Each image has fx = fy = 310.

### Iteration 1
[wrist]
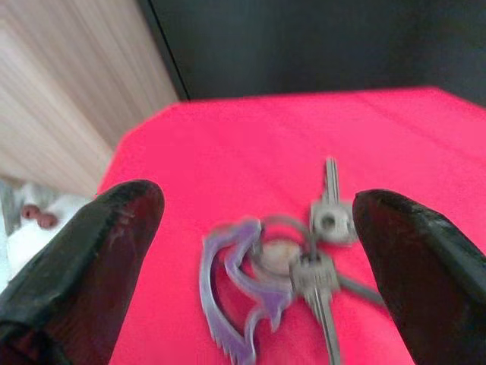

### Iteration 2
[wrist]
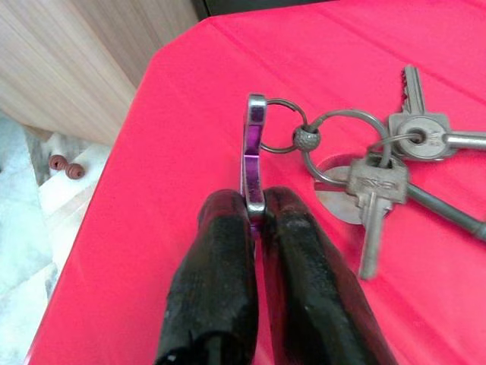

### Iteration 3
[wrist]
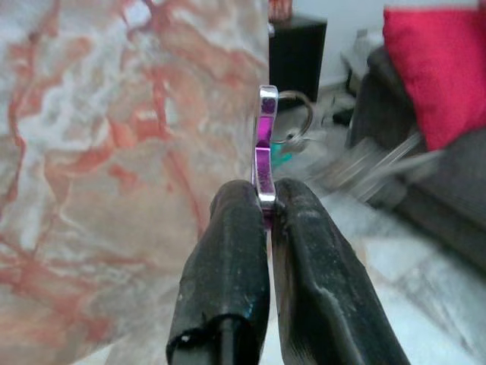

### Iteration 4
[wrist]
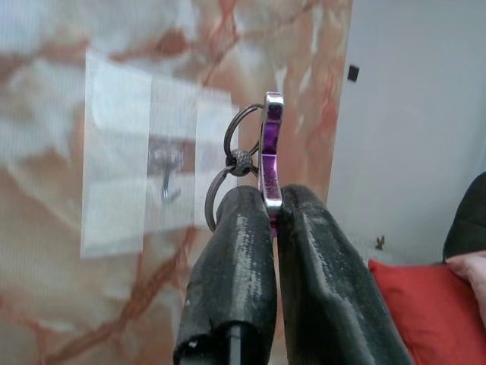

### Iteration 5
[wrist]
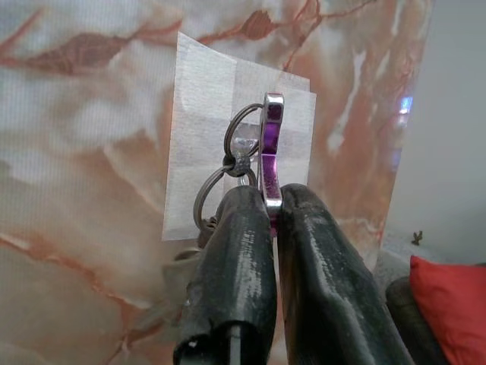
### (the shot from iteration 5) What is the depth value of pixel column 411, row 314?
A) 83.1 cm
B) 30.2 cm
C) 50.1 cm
A

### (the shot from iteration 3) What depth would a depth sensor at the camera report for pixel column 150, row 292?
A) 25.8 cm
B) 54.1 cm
B

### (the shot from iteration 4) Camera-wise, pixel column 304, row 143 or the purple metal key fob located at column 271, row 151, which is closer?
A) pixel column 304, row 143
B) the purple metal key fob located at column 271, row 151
B

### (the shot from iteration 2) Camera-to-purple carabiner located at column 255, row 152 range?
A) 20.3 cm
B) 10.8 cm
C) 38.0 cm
B

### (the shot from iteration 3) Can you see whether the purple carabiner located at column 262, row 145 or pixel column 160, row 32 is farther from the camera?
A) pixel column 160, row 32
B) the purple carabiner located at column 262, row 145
A

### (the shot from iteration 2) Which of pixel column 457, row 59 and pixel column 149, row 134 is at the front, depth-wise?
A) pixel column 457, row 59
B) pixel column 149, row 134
A

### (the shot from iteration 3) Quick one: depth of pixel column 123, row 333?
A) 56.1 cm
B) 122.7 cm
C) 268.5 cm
A

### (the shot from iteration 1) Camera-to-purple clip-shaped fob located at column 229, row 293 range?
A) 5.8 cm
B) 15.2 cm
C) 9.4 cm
B

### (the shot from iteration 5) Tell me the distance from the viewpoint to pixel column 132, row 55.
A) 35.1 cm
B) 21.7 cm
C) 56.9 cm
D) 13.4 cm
D

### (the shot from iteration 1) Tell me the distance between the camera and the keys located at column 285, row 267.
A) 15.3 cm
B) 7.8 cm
A

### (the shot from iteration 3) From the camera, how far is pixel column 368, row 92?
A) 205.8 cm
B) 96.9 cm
B

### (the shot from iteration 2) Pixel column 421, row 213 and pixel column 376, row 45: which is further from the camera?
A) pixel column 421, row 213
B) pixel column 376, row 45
B

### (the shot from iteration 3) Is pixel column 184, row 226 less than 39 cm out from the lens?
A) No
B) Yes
A

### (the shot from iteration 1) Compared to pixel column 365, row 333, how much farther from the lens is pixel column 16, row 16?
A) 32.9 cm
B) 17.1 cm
B

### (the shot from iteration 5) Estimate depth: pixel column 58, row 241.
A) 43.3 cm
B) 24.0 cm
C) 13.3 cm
C

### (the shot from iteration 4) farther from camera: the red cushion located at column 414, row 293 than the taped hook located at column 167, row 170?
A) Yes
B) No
A

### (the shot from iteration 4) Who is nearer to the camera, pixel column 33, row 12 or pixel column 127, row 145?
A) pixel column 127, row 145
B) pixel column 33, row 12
B

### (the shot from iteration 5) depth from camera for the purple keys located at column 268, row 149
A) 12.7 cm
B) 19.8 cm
A

